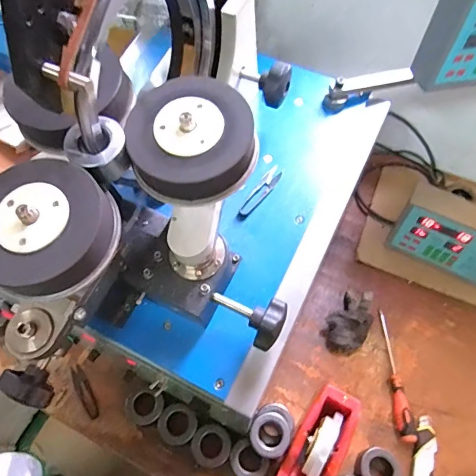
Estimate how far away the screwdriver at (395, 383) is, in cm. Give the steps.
Edges: (377, 311), (411, 443)
Actual size across the line of sight: about 23.6 cm
Size in the image = sqrt((411 - 377)^2 + (443 - 311)^2) = 136 px
Focal length: about 410 px
Distance from the camera = focal length * actual size / size in the image = 410 * 23.6 / 136 = 71.1 cm
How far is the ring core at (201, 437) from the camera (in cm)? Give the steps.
Edges: (211, 423), (211, 469)
Actual size across the line of sight: about 7.2 cm
Size in the image = 469 - 423 = 46 px
Distance from the camera = focal length * actual size / size in the image = 410 * 7.2 / 46 = 64.2 cm
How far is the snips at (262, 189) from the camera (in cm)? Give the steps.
Edges: (279, 171), (239, 220)
Actual size across the line of sight: about 9.9 cm
Size in the image = sqrt((279 - 239)^2 + (220 - 171)^2) = 63 px
Distance from the camera = focal length * actual size / size in the image = 410 * 9.9 / 63 = 64.4 cm
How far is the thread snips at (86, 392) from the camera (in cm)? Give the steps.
Edges: (71, 366), (97, 417)
Actual size across the line of sight: about 9.9 cm
Size in the image = sqrt((97 - 71)^2 + (417 - 366)^2) = 57 px
Distance from the camera = focal length * actual size / size in the image = 410 * 9.9 / 57 = 71.2 cm
